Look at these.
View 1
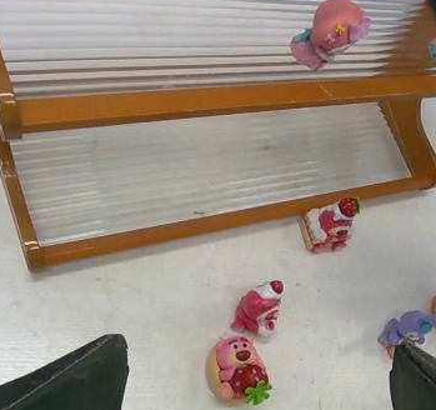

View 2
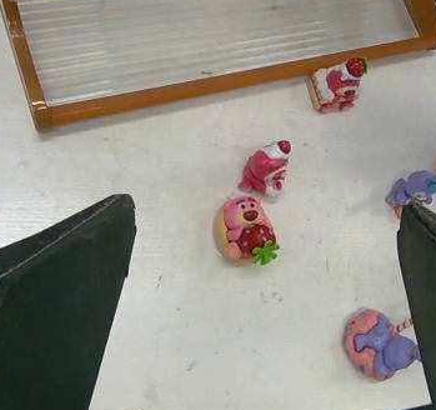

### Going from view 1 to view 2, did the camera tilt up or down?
Down.

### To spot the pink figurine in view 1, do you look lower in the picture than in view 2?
Yes.

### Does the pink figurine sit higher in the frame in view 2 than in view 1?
Yes.

